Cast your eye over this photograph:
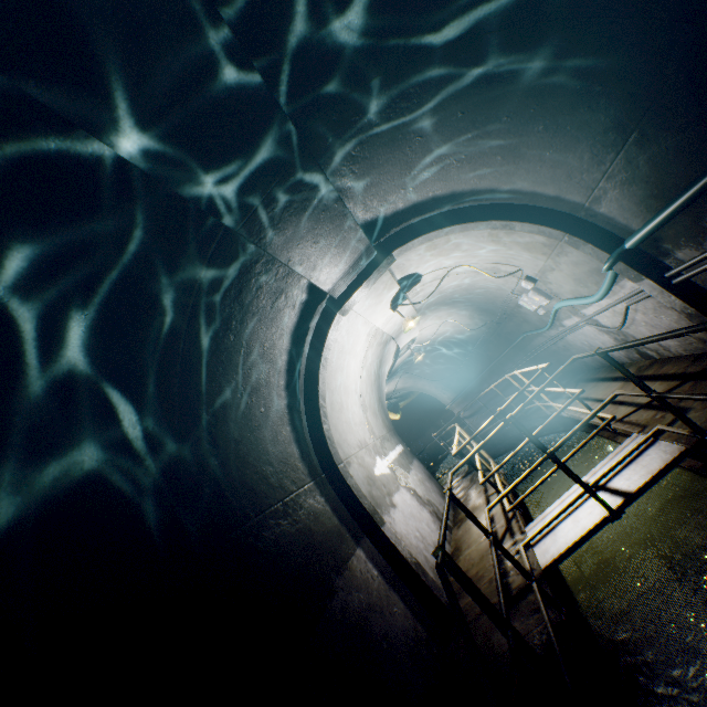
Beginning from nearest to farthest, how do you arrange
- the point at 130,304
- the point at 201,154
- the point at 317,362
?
the point at 201,154, the point at 130,304, the point at 317,362

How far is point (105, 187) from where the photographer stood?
74.4 inches

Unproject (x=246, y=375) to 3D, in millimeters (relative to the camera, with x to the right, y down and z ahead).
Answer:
(-1074, 217, 3562)

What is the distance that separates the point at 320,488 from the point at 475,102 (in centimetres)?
419

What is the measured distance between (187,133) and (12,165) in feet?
2.59

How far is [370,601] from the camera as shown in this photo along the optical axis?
354 cm

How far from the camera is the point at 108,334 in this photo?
216 centimetres

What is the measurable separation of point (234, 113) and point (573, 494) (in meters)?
5.09

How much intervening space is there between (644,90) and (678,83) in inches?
7.3

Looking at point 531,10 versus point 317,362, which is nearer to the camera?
point 531,10

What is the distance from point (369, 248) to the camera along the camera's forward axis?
14.4 feet

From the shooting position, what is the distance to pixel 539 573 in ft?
11.5

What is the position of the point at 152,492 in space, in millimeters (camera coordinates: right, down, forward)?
(-1330, 920, 2346)

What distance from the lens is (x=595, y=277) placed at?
195 inches

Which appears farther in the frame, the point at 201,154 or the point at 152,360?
the point at 152,360

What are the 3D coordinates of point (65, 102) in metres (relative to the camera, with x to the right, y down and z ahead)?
(-1.21, -1.06, 1.49)

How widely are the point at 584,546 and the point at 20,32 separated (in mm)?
7149

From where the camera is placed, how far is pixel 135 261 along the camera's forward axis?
2.21 meters

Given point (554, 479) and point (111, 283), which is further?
point (554, 479)

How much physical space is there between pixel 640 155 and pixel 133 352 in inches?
161

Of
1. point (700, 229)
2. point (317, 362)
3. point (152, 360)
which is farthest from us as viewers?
point (317, 362)

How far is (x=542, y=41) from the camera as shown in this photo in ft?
7.35

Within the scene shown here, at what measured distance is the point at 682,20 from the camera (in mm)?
1904
